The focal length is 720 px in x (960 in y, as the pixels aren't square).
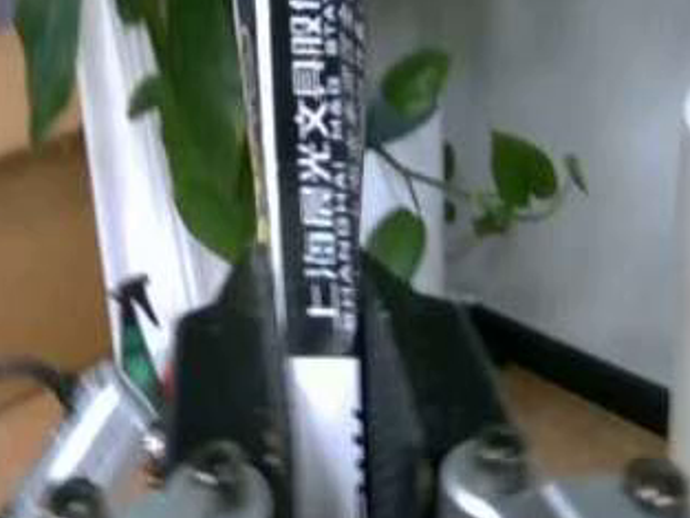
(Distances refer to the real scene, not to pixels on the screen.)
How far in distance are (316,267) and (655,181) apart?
104.3 cm

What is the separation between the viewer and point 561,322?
1.249 metres

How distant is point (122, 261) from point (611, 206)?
0.808 meters

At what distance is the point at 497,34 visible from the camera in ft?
4.041

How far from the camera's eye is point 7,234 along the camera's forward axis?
1.318 meters

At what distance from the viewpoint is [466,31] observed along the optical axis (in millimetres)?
1281

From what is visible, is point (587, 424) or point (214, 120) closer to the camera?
point (214, 120)

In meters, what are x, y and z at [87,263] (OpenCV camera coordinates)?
(-0.535, 0.006, 1.418)

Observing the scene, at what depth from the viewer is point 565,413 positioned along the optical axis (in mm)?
1203

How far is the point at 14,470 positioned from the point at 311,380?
1281 millimetres

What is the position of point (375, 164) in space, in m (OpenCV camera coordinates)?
(0.034, -0.085, 0.881)

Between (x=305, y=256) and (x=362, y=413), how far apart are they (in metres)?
0.022

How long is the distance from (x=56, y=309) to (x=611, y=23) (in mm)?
1071

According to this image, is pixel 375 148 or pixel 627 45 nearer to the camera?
pixel 375 148

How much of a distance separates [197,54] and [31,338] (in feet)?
2.772

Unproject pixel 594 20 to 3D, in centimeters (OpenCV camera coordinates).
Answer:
(35.0, -25.5, 109.3)

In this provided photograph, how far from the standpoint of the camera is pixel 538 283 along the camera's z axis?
1272 mm

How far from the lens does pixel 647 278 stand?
110.9cm

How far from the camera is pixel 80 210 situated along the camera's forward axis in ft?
4.541

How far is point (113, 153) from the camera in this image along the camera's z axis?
121.9 centimetres
